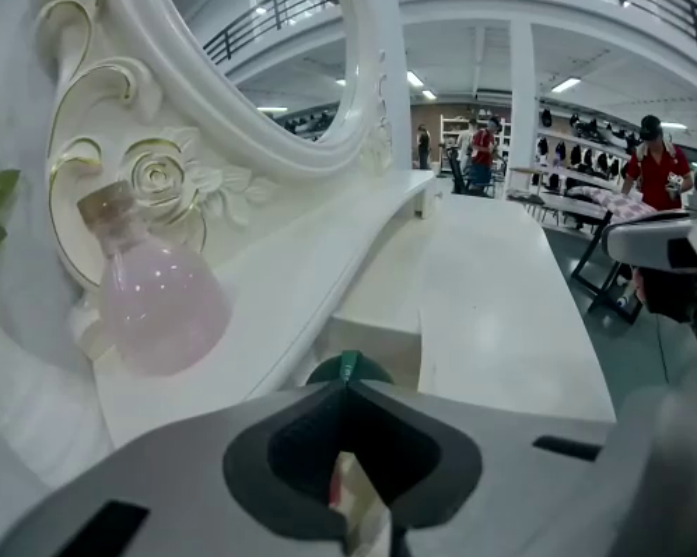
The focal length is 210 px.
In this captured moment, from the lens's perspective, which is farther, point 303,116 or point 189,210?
point 303,116

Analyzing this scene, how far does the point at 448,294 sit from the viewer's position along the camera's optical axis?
264 mm

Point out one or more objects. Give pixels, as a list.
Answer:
- stopper (107, 206)

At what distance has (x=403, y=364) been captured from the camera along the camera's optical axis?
0.487ft

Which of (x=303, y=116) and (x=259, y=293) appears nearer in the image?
(x=259, y=293)

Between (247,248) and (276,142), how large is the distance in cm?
12.4

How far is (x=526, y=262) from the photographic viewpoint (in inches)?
11.90

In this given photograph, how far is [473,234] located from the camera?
15.74 inches

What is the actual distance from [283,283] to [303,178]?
0.564 feet

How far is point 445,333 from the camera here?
0.215 metres

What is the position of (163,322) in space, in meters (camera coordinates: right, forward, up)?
(-0.104, 0.093, -0.025)

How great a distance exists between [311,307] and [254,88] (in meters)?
4.374

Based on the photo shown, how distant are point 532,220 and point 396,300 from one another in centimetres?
49.1

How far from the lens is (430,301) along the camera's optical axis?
0.258 m

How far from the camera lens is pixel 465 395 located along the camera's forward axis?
15.7 cm

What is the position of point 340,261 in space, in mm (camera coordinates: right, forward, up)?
(-7, 184, 15)

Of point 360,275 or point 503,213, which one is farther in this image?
point 503,213

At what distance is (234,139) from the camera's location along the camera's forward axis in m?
0.163
